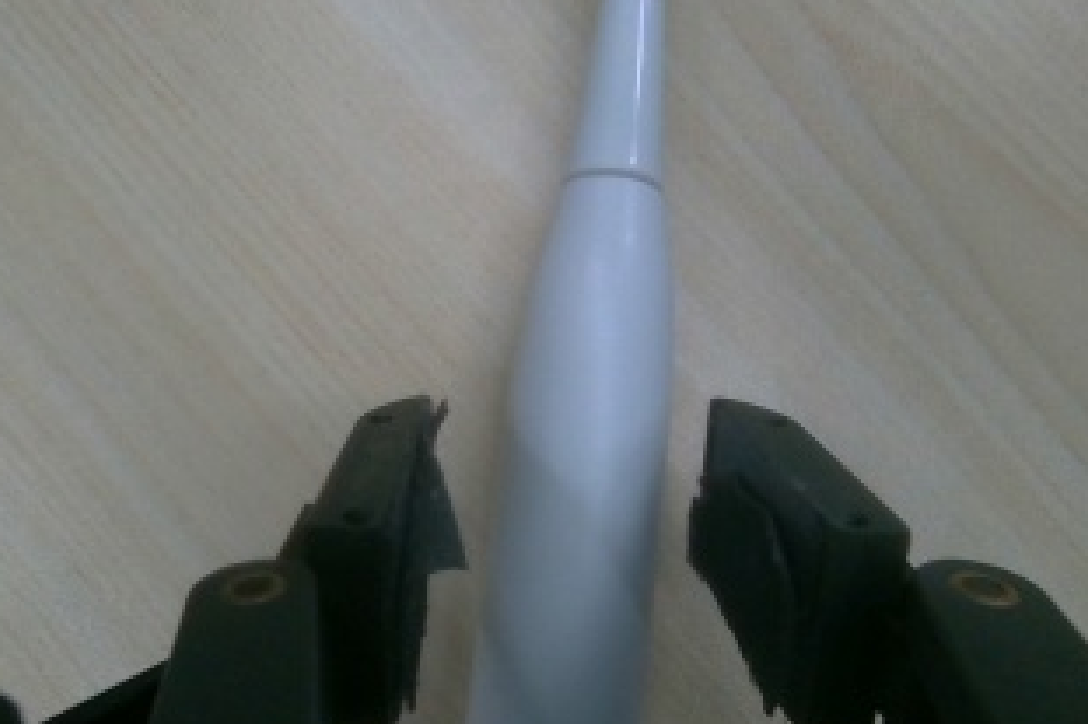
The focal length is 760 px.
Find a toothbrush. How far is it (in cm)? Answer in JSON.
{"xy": [564, 620], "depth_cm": 10.3}
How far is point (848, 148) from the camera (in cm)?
13.5
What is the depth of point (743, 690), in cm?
12.6
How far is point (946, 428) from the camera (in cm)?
13.1
